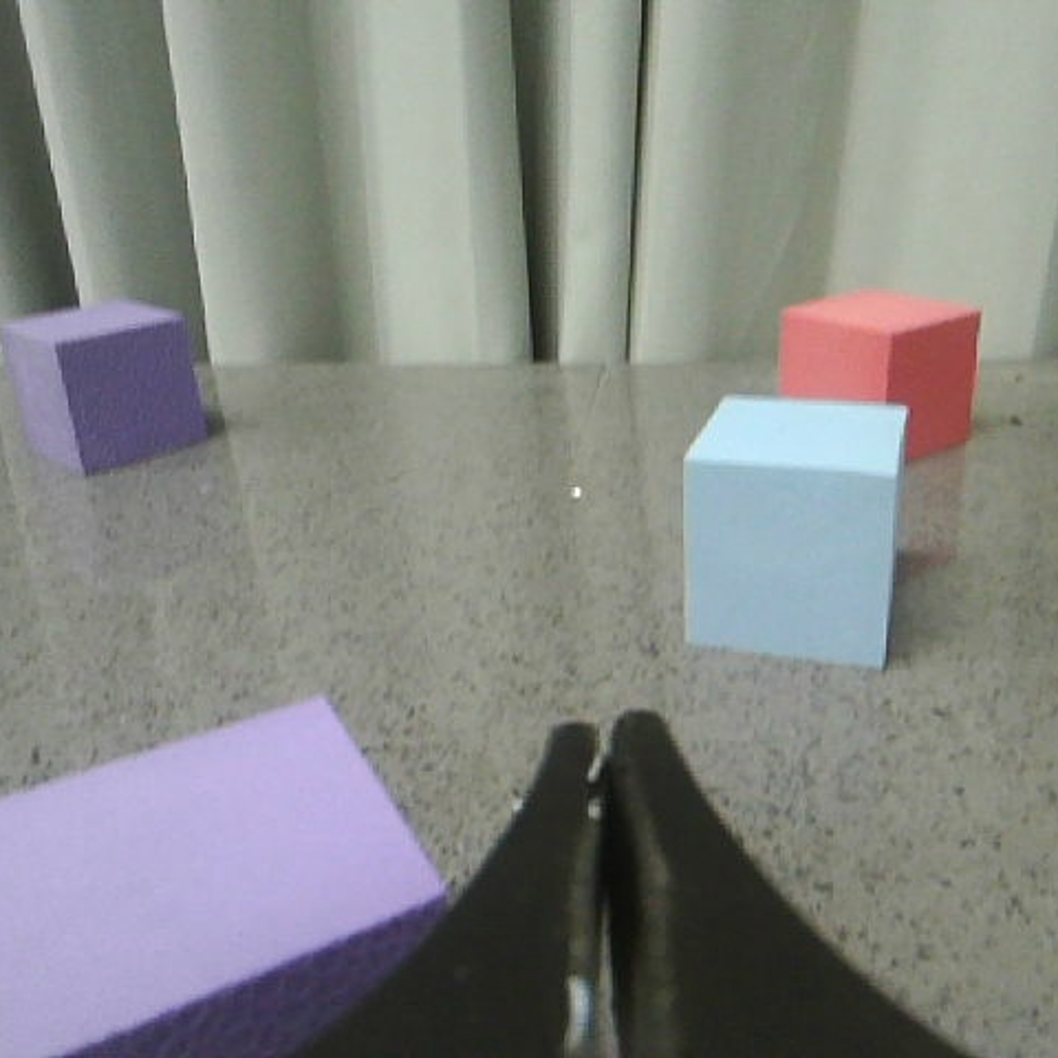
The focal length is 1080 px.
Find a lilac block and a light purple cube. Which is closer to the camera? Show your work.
Lilac block: at (199, 893), depth ≈ 15.5 cm
Light purple cube: at (100, 373), depth ≈ 47.7 cm
Compare the depths: 15.5 < 47.7
Closer to the camera: lilac block
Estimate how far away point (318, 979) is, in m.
0.147
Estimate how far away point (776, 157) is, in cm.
60.7
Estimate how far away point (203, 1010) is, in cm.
13.9
